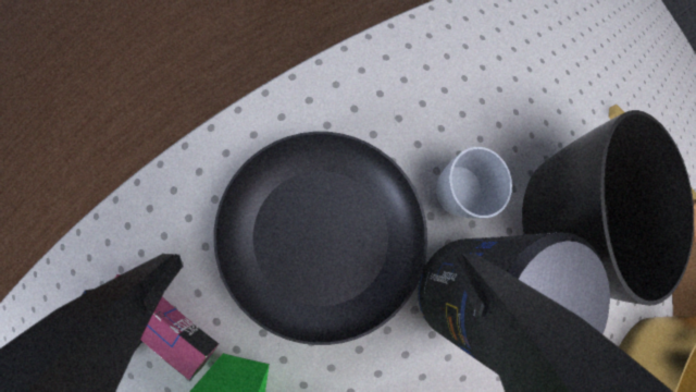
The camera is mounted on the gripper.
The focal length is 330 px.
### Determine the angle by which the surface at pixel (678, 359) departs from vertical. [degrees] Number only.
1

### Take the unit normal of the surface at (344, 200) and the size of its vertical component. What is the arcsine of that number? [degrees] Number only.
90

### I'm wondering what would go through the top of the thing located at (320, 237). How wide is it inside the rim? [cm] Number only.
12.9

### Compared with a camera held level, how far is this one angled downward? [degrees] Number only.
80

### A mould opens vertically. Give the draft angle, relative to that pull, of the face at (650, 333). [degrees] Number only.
7

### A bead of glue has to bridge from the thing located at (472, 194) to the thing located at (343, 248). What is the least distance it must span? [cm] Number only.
1.8

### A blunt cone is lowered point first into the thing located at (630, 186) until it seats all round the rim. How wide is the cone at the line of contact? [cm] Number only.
12.3

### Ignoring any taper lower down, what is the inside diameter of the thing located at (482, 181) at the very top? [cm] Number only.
4.3

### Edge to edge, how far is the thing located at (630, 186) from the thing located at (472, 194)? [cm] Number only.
2.9

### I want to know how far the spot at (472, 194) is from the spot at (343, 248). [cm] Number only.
10.3

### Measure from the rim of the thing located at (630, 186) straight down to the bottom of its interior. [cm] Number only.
9.3

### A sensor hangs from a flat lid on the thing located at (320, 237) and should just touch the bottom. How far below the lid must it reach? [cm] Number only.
2.4

